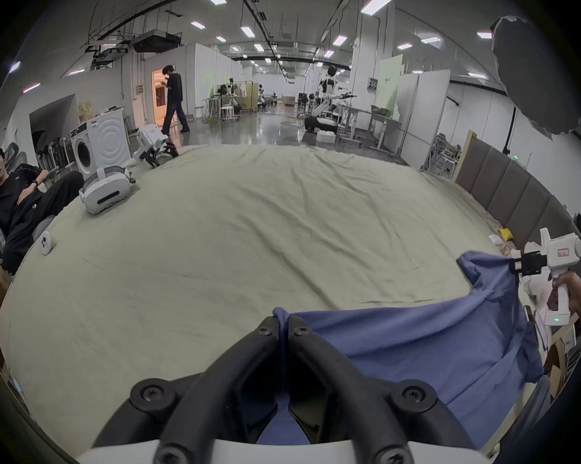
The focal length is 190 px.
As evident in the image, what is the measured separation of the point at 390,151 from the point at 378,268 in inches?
154.90

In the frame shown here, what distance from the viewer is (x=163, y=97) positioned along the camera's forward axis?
4357mm

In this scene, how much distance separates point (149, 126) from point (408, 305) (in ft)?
3.388

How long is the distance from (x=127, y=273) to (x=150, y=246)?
70mm

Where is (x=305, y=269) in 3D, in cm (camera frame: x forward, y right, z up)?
(28.2, 2.4, -5.8)

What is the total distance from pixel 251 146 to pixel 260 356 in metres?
0.856

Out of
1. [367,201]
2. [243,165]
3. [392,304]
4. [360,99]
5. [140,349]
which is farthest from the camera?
[360,99]

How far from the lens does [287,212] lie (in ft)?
1.290

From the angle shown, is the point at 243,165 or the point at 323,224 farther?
the point at 243,165

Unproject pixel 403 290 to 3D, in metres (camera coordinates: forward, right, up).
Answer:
(0.264, 0.191, -0.097)

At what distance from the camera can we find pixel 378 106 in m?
3.059

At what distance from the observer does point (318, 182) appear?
1.736 ft

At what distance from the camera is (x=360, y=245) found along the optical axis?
1.112ft

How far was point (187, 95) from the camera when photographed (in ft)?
14.602

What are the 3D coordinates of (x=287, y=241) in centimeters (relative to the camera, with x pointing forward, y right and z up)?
(32.6, -0.5, -1.6)

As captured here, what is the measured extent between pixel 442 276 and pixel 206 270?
17.69 inches

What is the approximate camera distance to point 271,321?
0.318ft

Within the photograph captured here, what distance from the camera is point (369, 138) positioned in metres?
4.038

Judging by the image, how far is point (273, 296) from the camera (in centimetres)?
24.0

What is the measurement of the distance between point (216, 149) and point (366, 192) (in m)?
0.648

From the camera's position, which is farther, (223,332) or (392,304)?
(392,304)

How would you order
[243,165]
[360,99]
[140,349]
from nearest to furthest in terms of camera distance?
[140,349] < [243,165] < [360,99]

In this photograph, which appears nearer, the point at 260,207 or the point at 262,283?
the point at 262,283
